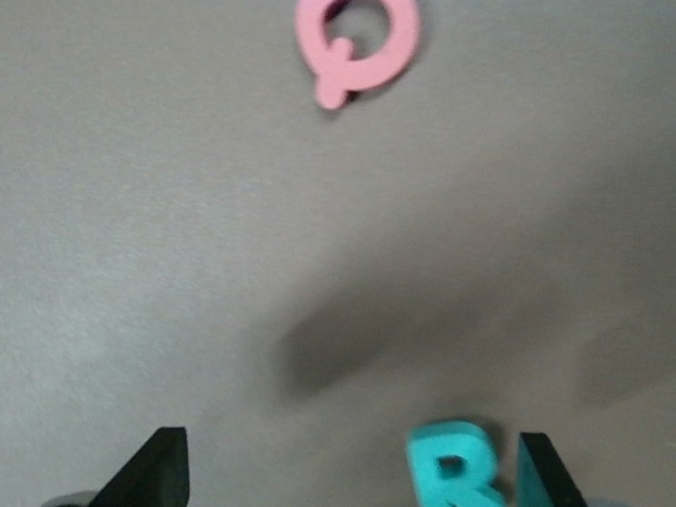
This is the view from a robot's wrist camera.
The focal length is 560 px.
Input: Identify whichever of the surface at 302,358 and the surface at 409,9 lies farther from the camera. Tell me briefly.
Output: The surface at 302,358 is further away.
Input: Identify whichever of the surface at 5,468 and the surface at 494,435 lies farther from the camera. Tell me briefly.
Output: The surface at 5,468 is further away.
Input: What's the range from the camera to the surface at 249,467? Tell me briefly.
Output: It's 7.3 in away.
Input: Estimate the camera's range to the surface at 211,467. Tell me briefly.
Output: Its depth is about 7.4 in.
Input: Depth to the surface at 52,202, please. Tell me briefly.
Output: Close to 7.0 in.
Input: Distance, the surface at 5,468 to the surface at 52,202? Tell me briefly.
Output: Around 3.7 in, point to point.
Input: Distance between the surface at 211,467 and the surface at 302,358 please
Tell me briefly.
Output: Best guess: 2.0 in.
